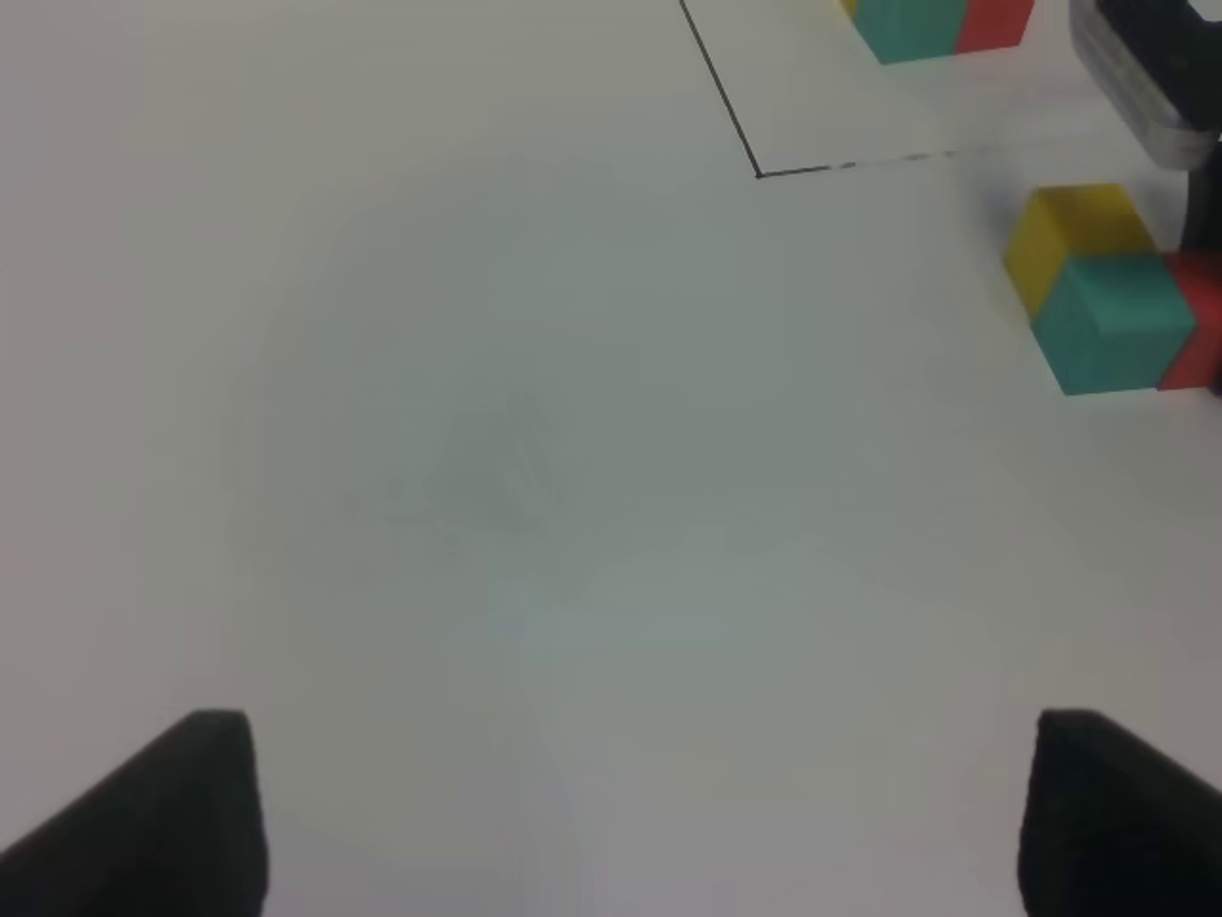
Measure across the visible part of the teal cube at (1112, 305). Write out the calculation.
Real size: about 5.3 cm
Opposite edges: (1108, 257), (1121, 390)
Size in the image = sqrt((1121 - 1108)^2 + (390 - 257)^2) = 134 px
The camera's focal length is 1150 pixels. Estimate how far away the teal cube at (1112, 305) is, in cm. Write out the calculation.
Depth = focal length * real size / size in the image = 1150 * 5.3 / 134 = 45.5 cm
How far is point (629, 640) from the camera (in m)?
0.40
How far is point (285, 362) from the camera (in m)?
0.46
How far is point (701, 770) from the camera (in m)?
0.37
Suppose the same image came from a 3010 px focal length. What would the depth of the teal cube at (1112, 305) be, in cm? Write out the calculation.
Depth = focal length * real size / size in the image = 3010 * 5.3 / 134 = 119.1 cm
